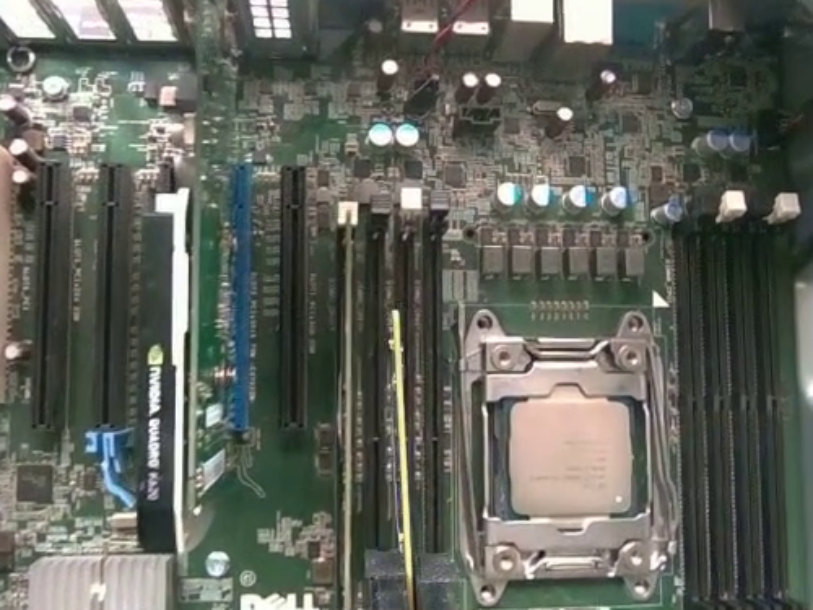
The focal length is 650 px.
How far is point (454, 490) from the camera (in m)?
0.23
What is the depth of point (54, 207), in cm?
21.4
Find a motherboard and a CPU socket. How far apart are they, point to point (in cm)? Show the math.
Motherboard: at (275, 145), depth ≈ 23.0 cm
CPU socket: at (568, 454), depth ≈ 22.3 cm
Offset in the image plane ≈ 15.0 cm
Depth offset = 23.0 − 22.3 = 0.7 cm
Total distance = √(offset in the image plane² + depth offset²) = √(15.0² + 0.7²) = 15.0 cm
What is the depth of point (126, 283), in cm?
22.0
